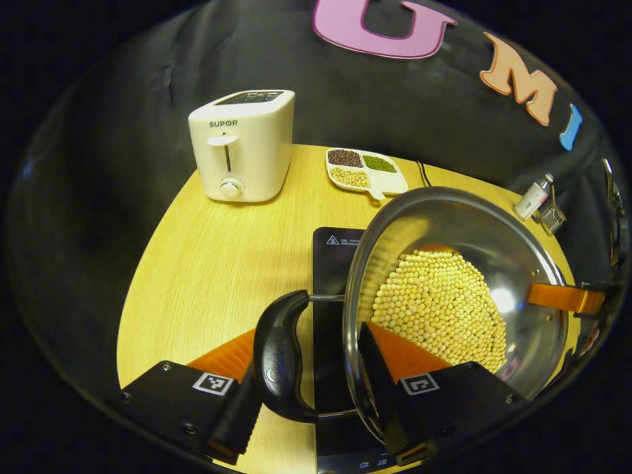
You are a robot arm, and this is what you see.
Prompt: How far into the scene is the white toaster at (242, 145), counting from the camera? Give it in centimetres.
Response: 20.9cm.

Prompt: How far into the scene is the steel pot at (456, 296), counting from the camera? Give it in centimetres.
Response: 17.5cm.

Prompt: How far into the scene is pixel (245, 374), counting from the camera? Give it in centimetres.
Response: 7.7cm.

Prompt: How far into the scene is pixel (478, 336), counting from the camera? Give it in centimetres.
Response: 14.3cm.

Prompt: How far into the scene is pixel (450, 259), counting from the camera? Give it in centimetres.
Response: 20.4cm.

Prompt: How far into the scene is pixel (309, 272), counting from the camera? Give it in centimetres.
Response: 23.2cm.

